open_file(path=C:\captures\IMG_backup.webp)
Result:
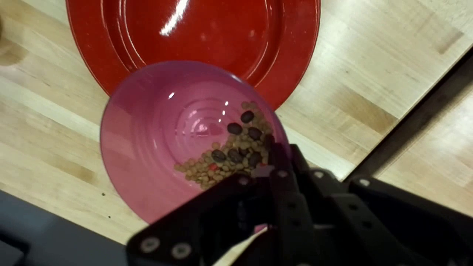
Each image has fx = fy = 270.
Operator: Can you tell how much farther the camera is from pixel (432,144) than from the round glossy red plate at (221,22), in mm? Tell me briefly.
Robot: Something like 57mm.
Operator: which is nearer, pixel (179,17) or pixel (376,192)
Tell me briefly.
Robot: The closer one is pixel (376,192).
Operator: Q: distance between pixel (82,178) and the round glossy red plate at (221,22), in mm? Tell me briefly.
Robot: Roughly 319mm.
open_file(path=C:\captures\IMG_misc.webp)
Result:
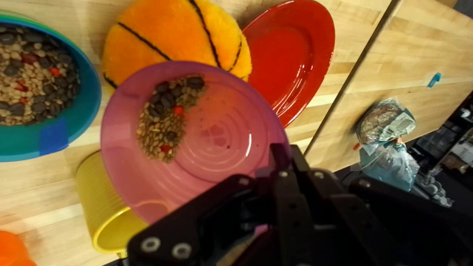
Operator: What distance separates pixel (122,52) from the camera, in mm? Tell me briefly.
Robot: Somewhere near 221mm.
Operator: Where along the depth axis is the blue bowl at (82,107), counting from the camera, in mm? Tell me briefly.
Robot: 243mm, roughly.
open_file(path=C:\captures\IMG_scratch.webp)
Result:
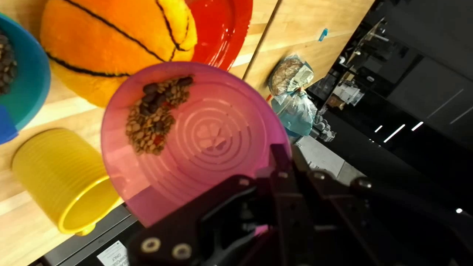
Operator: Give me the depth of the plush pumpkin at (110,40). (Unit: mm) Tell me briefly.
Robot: Its depth is about 216mm.
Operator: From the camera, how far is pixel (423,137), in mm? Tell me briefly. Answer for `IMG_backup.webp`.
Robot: 352mm or so.
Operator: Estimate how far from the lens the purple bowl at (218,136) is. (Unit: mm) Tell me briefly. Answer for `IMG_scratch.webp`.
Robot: The camera is 197mm from the purple bowl at (218,136).
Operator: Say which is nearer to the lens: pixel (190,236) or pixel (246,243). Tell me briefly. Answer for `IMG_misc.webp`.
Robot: pixel (190,236)
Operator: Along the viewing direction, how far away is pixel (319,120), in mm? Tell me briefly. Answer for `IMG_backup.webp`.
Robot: Approximately 349mm.
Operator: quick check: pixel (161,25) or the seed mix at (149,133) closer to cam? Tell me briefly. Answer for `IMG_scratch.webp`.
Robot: The seed mix at (149,133) sits closer.
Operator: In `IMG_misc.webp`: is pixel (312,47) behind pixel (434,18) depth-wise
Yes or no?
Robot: no
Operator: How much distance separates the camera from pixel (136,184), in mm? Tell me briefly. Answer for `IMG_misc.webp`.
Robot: 200mm, roughly.
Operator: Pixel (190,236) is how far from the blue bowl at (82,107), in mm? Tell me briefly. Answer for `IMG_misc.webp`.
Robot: It comes to 206mm.
